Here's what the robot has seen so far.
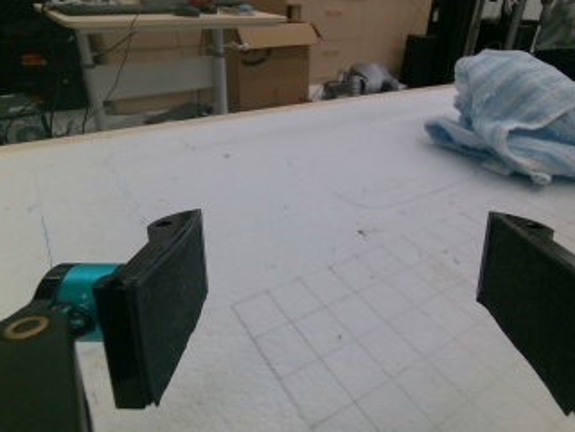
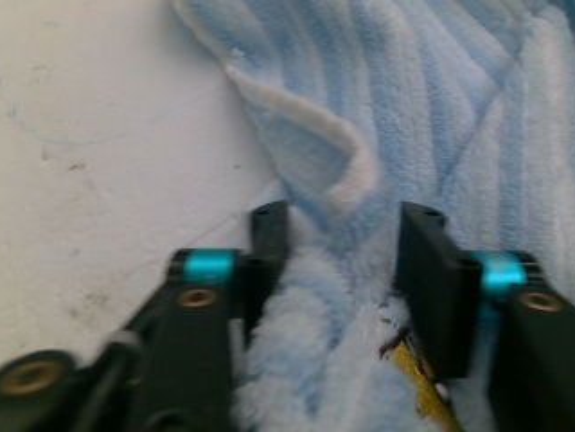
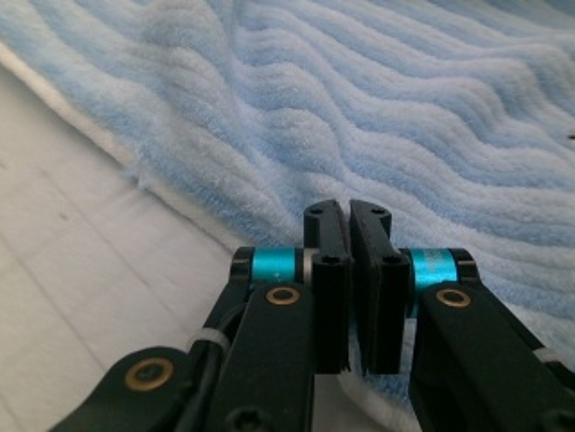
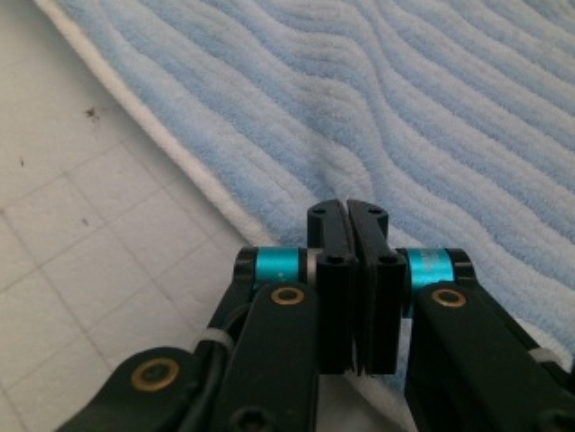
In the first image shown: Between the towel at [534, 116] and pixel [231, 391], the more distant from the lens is the towel at [534, 116].
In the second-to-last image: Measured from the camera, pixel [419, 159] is 14 cm away.
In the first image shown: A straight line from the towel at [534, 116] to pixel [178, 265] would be 34 cm long.
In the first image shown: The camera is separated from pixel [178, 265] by 9 cm.
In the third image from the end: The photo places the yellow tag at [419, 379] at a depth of 8 cm.
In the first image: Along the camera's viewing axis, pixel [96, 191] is 29 cm out.
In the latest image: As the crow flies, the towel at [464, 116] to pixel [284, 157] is 8 cm.
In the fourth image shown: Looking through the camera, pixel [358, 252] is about 8 cm away.
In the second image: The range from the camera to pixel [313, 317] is 8 cm.
